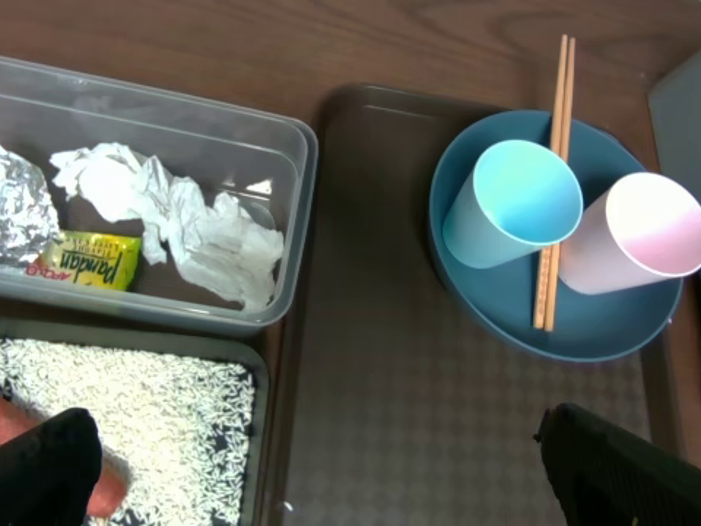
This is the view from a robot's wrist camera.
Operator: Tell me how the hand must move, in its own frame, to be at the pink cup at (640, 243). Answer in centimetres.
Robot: right: 24.6 cm; down: 7.2 cm; forward: 25.9 cm
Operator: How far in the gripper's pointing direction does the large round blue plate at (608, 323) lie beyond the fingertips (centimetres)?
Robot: 23.4 cm
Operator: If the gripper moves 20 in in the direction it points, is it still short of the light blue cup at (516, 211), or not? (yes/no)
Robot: no
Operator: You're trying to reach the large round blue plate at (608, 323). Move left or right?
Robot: right
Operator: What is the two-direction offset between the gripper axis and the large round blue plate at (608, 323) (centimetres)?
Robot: right: 22.3 cm; down: 12.8 cm
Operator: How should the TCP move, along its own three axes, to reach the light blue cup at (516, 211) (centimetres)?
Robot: right: 15.1 cm; down: 5.1 cm; forward: 27.1 cm
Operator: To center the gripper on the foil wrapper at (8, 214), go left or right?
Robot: left
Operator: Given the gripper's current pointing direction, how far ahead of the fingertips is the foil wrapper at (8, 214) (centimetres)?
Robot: 23.7 cm
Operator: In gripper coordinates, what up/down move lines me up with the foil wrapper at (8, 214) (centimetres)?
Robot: down: 4.1 cm
